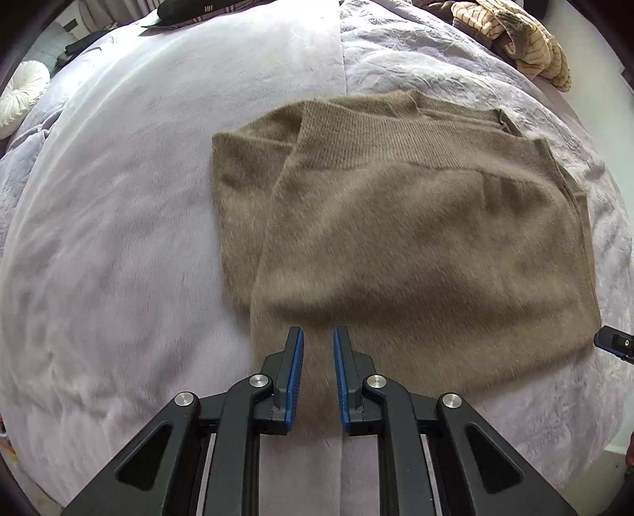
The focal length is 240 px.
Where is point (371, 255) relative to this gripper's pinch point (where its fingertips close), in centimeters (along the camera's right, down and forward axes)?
(3.4, -4.4, 2.3)

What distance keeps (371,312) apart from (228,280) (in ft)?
0.303

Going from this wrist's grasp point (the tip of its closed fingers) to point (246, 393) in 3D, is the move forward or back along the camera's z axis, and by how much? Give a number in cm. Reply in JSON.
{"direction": "back", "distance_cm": 6.2}

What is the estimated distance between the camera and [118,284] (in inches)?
5.57

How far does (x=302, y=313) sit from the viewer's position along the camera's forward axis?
0.144m

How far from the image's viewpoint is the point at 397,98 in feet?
0.633

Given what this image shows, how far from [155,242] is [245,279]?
0.079 metres

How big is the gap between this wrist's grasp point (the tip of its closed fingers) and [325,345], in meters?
0.016

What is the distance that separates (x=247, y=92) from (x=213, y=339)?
0.737 feet

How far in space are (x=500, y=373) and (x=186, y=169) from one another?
0.303 m

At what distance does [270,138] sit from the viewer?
179 mm

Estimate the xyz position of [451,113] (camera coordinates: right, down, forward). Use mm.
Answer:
(143, -168, 197)

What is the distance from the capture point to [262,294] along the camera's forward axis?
0.147 m

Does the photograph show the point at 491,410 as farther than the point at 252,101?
No

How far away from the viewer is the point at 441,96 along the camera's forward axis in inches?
7.95

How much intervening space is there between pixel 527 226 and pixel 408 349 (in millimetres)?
178

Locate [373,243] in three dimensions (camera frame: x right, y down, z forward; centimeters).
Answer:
(3.5, -1.7, 15.5)

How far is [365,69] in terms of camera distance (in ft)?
0.681

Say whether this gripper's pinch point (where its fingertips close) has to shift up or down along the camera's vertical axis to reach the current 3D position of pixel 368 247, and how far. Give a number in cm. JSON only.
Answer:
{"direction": "up", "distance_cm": 4.9}

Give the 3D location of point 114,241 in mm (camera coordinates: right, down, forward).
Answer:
(-166, -23, 147)

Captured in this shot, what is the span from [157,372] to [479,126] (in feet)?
1.219

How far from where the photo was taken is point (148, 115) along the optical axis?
173 millimetres

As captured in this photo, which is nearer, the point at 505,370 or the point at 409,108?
the point at 505,370

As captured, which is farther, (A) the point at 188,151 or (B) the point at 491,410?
(A) the point at 188,151

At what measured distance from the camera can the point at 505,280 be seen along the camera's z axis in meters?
0.161
